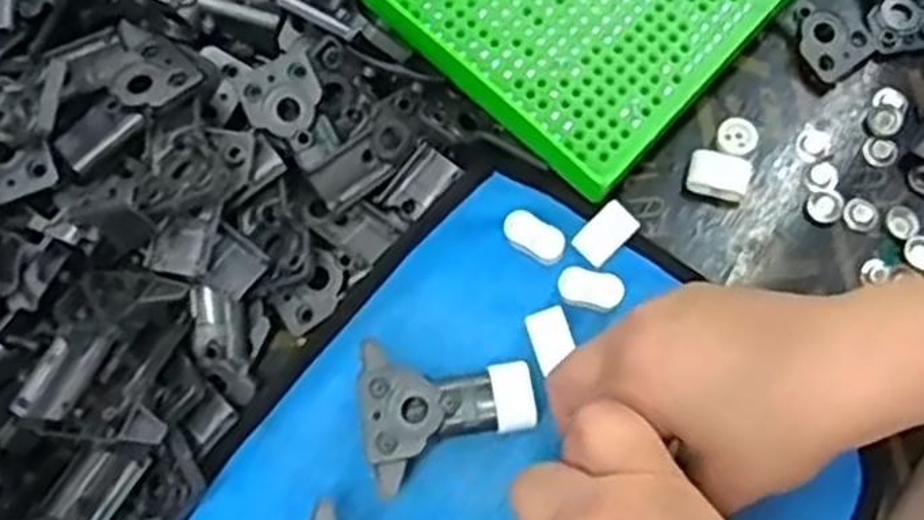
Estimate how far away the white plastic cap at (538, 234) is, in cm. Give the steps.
Edges: (504, 219), (563, 254)
True size ≈ 2.8 cm
Apparent size = √((563 − 504)² + (254 − 219)²) = 69 px
Focal length ≈ 930 px
Distance from the camera = focal length × true size ÷ apparent size = 930 × 2.8 ÷ 69 = 37.7 cm
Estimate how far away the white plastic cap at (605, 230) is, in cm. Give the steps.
Edges: (582, 257), (628, 210)
True size ≈ 2.7 cm
Apparent size = √((628 − 582)² + (257 − 210)²) = 66 px
Distance from the camera = focal length × true size ÷ apparent size = 930 × 2.7 ÷ 66 = 38.0 cm
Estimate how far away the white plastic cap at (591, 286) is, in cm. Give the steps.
Edges: (557, 282), (623, 296)
True size ≈ 2.7 cm
Apparent size = √((623 − 557)² + (296 − 282)²) = 67 px
Distance from the camera = focal length × true size ÷ apparent size = 930 × 2.7 ÷ 67 = 37.5 cm
